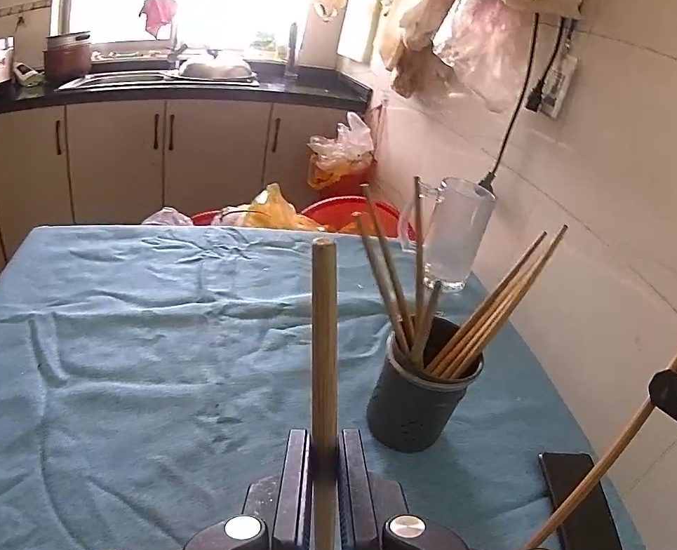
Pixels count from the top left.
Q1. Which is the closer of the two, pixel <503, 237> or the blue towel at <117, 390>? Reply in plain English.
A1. Comparing pixel <503, 237> and the blue towel at <117, 390>, the smaller distance from the camera belongs to the blue towel at <117, 390>.

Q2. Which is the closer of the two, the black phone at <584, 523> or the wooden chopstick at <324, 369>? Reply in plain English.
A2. Comparing the black phone at <584, 523> and the wooden chopstick at <324, 369>, the smaller distance from the camera belongs to the wooden chopstick.

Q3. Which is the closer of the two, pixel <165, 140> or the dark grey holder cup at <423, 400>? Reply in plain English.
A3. Comparing pixel <165, 140> and the dark grey holder cup at <423, 400>, the smaller distance from the camera belongs to the dark grey holder cup at <423, 400>.

